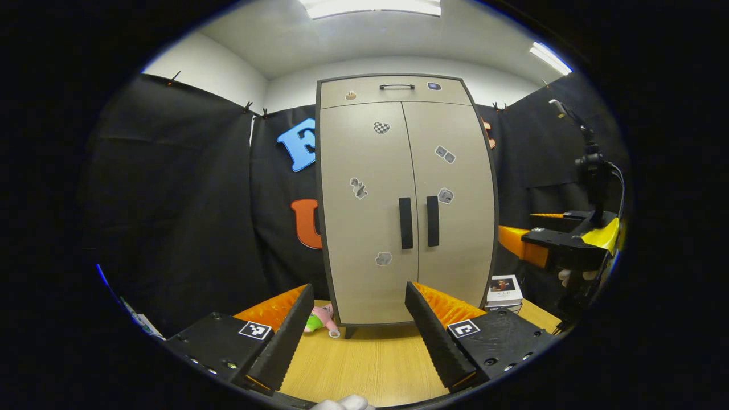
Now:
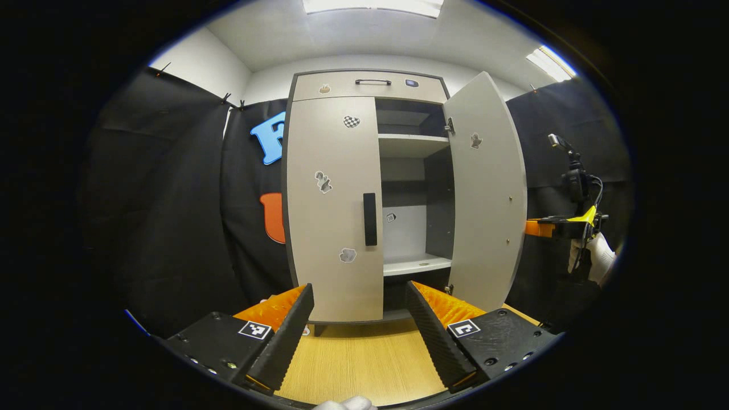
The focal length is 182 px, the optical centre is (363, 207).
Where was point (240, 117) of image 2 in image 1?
[264, 125]
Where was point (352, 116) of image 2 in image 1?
[382, 122]
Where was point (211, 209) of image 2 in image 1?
[241, 215]
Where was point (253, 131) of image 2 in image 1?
[279, 138]
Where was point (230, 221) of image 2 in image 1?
[261, 227]
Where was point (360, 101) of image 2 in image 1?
[388, 107]
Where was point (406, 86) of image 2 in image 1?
[429, 89]
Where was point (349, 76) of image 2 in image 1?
[373, 82]
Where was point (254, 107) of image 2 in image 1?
[277, 115]
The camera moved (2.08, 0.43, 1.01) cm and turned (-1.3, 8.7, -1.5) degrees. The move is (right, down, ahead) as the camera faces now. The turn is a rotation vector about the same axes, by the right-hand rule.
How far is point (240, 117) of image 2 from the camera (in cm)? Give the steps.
Same point in image 1: (264, 125)
Lens distortion: too large to triangulate
Depth ~ 80.8 cm
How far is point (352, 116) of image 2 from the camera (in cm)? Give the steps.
Same point in image 1: (382, 122)
Lens distortion: too large to triangulate
Depth ~ 45.8 cm
